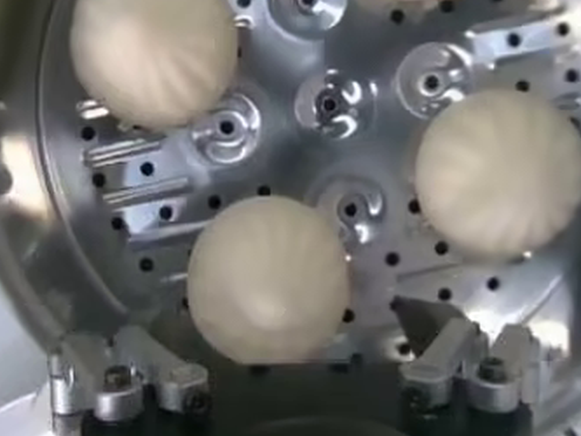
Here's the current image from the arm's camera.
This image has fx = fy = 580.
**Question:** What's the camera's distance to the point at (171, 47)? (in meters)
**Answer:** About 0.231 m.

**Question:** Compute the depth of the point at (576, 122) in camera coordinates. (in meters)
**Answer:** About 0.272 m.

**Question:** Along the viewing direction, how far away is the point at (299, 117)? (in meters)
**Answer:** About 0.278 m.

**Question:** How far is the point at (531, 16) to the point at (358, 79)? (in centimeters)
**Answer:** About 8.8 cm.

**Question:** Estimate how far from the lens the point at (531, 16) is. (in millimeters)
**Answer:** About 274 mm.

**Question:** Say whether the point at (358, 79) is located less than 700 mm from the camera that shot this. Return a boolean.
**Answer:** True

